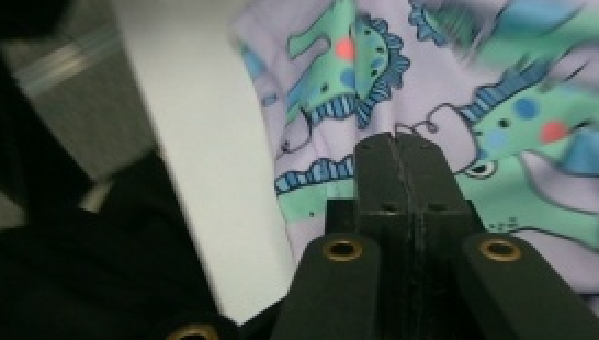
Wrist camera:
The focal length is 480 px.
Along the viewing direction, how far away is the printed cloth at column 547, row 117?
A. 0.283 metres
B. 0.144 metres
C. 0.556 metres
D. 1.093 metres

B

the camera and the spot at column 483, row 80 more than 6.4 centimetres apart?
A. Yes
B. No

A

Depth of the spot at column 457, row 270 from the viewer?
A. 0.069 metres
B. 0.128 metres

A

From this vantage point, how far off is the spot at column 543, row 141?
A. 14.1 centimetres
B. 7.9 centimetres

A

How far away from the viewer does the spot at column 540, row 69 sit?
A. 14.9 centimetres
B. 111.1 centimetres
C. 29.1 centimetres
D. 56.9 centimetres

A

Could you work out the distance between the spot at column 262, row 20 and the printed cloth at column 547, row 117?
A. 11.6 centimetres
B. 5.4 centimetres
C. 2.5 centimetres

A

